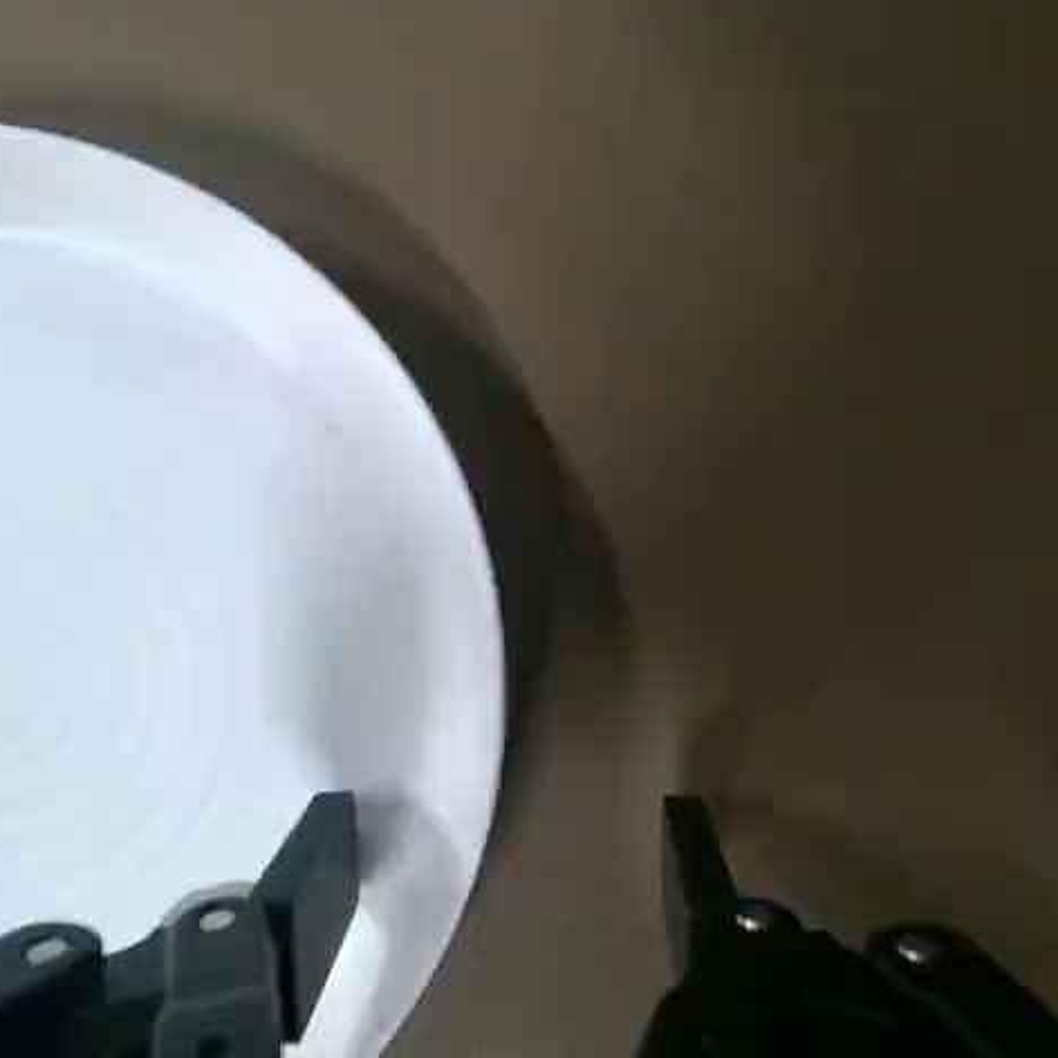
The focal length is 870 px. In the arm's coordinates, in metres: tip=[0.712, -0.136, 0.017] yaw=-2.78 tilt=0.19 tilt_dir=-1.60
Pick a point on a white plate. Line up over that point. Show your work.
White plate: pixel (166, 577)
Going straight down, the gripper lands at: (513, 821)
Error right in the image ~ -0.064 m
Error up in the image ~ 0.045 m
Image right, in the arm's axes = (cos(yaw), sin(yaw)) = (cos(-2.78), sin(-2.78)) = (-0.935, -0.354)
Image up, in the arm's axes = (-sin(yaw), cos(yaw)) = (0.354, -0.935)
Move = error right * image right + error up * image up = -0.064 * (-0.935, -0.354) + 0.045 * (0.354, -0.935) = (0.076, -0.019) m
Target = tip + move = (0.712, -0.136) + (0.076, -0.019) = (0.788, -0.155) m
Distance to move = sqrt(0.076**2 + (-0.019)**2) = 0.078 m
Already lined up (within 0.02 m)? 0.078 >= 0.02, so no
